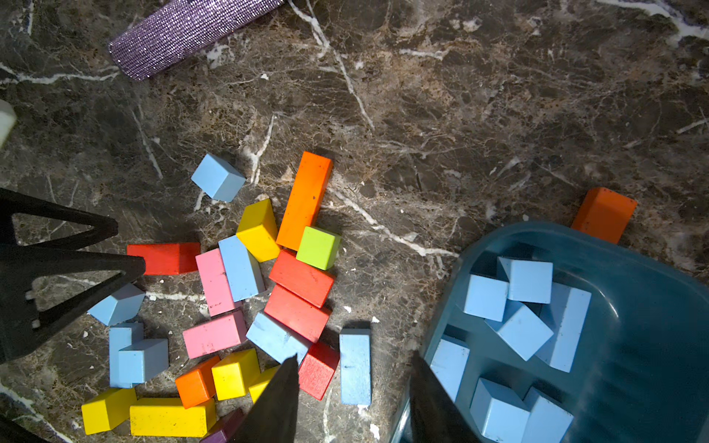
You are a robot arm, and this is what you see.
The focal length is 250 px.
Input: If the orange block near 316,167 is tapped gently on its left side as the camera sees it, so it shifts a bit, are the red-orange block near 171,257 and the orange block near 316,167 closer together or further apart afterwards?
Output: further apart
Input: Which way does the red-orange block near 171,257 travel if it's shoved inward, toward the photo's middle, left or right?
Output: right
